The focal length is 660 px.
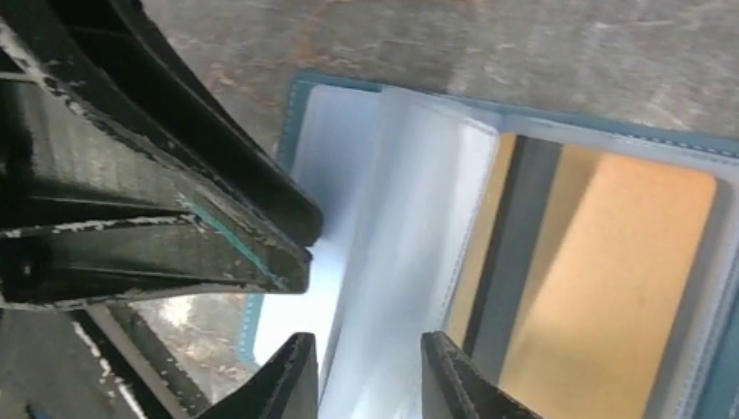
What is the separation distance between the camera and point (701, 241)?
0.146 m

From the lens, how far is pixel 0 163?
0.514 feet

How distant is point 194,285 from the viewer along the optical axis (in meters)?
0.181

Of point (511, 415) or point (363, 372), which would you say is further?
point (363, 372)

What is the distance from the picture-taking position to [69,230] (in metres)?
0.164

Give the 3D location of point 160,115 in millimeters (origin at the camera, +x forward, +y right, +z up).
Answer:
(181, -56, 25)

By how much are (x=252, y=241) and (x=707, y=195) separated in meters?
0.111

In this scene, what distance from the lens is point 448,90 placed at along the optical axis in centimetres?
19.3

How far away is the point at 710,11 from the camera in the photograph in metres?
0.150

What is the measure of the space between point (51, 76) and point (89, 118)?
0.037ft

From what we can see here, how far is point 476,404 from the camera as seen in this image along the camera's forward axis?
0.097m

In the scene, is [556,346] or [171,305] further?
[171,305]

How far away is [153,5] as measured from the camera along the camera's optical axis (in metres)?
0.288

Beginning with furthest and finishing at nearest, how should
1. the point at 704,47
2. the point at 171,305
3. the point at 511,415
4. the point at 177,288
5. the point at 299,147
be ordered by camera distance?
the point at 171,305 > the point at 299,147 > the point at 177,288 > the point at 704,47 > the point at 511,415

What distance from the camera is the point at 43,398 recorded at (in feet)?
1.086

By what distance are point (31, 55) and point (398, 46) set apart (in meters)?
0.105

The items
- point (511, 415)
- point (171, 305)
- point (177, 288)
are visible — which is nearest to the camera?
point (511, 415)

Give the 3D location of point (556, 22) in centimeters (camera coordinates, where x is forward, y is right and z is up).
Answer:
(17.3, 4.8, 4.8)

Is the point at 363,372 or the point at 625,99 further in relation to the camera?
the point at 363,372

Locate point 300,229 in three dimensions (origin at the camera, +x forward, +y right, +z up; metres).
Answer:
(0.200, -0.021, -0.006)

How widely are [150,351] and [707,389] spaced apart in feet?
0.745

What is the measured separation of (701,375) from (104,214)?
14.8 centimetres
